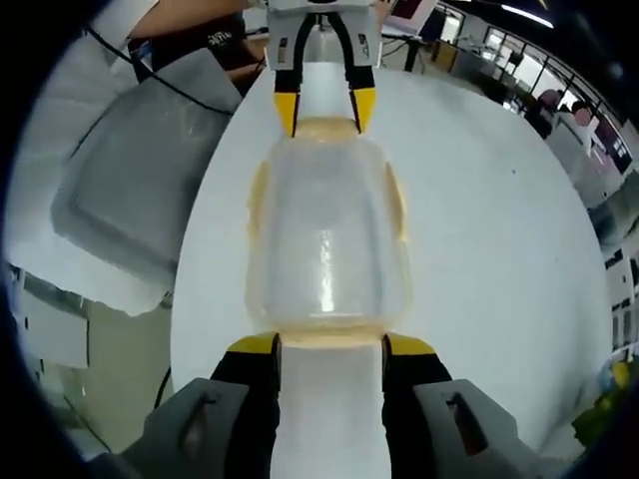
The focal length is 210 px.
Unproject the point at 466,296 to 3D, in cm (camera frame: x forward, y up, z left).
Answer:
(19.7, -6.1, -15.7)

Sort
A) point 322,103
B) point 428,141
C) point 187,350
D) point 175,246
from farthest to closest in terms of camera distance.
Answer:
point 322,103 > point 428,141 > point 175,246 > point 187,350

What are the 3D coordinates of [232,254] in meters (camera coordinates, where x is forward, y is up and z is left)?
(0.210, -0.012, 0.103)

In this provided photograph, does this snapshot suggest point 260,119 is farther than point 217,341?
Yes

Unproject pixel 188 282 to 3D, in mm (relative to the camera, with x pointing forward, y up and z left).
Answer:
(193, -44, 154)

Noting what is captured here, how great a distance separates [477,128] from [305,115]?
42.7cm

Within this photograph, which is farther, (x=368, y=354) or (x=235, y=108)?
(x=235, y=108)

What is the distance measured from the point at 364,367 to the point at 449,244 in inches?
6.63

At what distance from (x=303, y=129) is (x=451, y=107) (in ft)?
1.591

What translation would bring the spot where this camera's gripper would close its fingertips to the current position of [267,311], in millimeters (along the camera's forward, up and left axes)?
(52, -7, 67)

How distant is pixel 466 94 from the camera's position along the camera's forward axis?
0.507m

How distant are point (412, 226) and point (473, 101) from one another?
2.233 ft

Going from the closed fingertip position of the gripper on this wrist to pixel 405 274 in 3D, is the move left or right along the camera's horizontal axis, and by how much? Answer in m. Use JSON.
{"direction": "right", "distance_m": 0.069}

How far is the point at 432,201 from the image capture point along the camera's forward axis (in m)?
0.252

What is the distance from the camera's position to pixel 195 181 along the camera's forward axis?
10.79 inches

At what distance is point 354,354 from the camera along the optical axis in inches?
6.77

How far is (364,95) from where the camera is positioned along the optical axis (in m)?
0.153

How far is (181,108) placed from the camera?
0.798 feet

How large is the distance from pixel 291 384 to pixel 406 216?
219 millimetres

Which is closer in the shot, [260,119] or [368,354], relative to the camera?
[368,354]

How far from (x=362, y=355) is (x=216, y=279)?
164 millimetres

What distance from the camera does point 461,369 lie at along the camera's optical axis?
0.161m

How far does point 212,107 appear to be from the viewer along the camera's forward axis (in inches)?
11.99

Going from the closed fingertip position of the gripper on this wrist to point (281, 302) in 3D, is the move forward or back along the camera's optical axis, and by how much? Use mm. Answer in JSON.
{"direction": "forward", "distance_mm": 53}

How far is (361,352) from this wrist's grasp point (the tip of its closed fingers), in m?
0.066

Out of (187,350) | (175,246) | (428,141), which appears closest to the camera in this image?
(187,350)

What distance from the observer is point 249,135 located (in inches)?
11.85
